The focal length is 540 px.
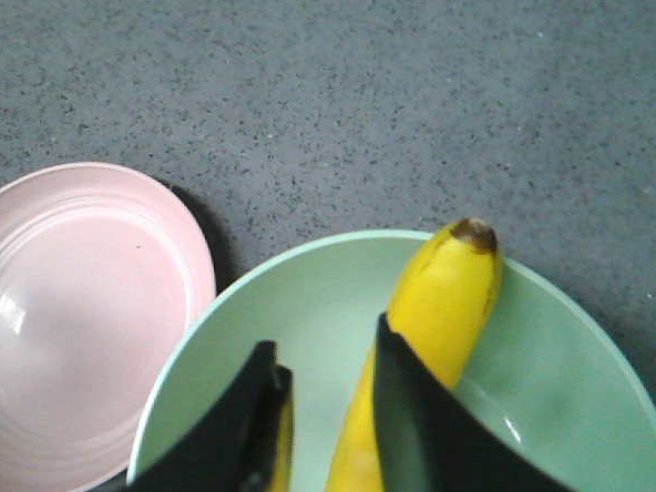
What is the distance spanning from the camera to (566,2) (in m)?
0.36

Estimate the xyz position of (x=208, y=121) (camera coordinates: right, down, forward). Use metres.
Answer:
(-0.082, -0.086, 0.374)

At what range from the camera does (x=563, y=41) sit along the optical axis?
355 millimetres

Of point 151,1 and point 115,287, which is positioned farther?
point 151,1

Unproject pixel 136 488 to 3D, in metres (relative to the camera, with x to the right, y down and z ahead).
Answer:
(-0.023, 0.029, 0.066)

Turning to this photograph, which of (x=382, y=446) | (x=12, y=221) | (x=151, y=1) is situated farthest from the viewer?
(x=151, y=1)

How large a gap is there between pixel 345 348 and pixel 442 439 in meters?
0.22

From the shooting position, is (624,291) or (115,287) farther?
(115,287)

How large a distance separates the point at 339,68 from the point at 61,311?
0.24 metres

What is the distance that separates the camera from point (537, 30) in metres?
0.36

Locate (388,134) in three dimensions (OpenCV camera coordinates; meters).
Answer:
(0.039, -0.072, 0.352)

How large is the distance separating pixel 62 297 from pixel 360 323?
19.3cm

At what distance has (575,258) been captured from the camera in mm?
311

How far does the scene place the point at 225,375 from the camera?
25.4 centimetres

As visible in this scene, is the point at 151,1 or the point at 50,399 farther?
the point at 151,1

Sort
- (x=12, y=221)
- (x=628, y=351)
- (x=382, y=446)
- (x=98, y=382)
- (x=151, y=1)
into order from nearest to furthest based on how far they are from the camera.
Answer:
(x=382, y=446) < (x=628, y=351) < (x=98, y=382) < (x=12, y=221) < (x=151, y=1)

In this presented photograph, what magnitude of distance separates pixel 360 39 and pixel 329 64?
0.094ft

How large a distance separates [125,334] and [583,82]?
12.67 inches

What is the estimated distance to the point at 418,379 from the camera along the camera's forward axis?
0.301ft

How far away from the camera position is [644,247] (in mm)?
308

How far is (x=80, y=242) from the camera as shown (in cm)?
35.4

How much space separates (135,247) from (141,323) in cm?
4.9

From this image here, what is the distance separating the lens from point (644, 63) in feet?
1.12
